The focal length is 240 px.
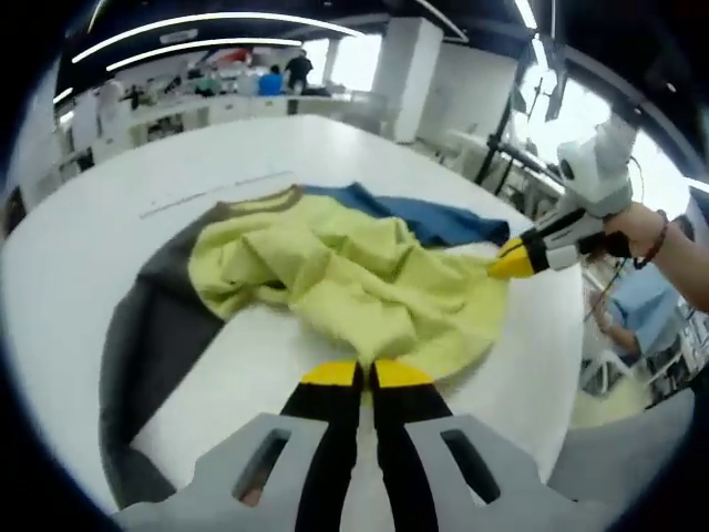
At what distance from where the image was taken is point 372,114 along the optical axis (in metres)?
2.333

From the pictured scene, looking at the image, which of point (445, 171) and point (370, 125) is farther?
point (370, 125)

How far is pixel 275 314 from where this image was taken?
18.7 centimetres

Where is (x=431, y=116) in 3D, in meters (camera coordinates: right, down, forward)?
(1.382, -2.960, 3.994)

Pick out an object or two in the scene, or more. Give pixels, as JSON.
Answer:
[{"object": "dark grey sleeve", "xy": [143, 344]}]

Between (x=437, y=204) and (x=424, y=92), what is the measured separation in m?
4.467

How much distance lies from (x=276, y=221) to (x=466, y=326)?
0.219 m

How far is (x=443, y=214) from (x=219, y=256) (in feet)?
1.125

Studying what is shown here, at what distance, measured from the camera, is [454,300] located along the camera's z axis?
0.196 m

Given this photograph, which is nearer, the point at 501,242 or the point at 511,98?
the point at 501,242

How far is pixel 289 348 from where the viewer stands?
0.168 m

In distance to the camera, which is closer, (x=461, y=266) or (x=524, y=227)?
(x=461, y=266)

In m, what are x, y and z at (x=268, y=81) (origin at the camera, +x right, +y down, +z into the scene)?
(-0.928, -1.777, 1.668)

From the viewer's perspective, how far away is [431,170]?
0.582 meters

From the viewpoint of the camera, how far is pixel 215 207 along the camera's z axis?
270mm

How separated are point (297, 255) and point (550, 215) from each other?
26.1cm

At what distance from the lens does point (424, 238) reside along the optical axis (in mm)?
301

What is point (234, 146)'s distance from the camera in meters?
0.479
